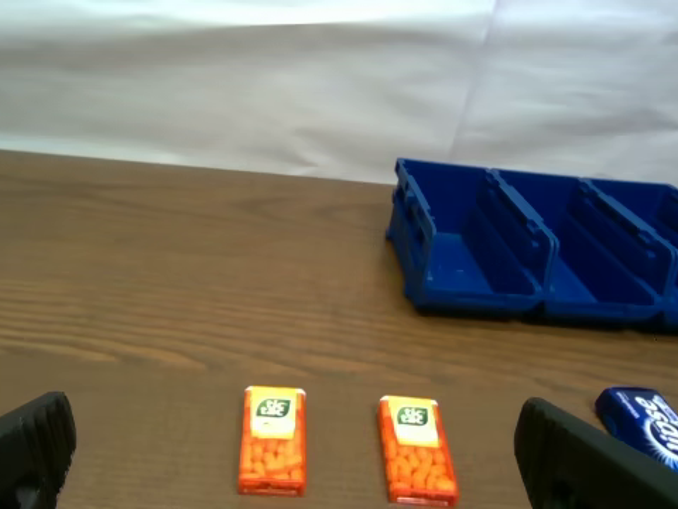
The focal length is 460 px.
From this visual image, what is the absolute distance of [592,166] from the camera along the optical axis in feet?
2.05

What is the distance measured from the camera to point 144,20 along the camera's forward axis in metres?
0.48

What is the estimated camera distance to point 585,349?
39.2cm

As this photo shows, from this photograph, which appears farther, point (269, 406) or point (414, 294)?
point (414, 294)

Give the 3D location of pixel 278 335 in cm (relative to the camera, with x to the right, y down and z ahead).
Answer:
(-4.7, 6.2, 34.7)

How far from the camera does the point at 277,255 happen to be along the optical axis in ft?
1.45

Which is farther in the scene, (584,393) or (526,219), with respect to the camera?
(526,219)

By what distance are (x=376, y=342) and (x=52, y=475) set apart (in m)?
0.29

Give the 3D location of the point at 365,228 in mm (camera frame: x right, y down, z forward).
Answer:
(27, -29, 513)

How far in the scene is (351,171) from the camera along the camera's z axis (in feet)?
1.95

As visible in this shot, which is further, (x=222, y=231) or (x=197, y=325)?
(x=222, y=231)

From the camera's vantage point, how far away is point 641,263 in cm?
41.1

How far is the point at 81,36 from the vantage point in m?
0.48

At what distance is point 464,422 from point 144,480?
200 millimetres

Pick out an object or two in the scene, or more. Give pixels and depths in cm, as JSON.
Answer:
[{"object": "blue plastic three-bin tray", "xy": [480, 300], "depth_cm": 37.7}]

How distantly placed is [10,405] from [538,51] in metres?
0.60

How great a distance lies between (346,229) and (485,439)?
0.862 feet

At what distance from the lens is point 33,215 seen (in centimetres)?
43.5
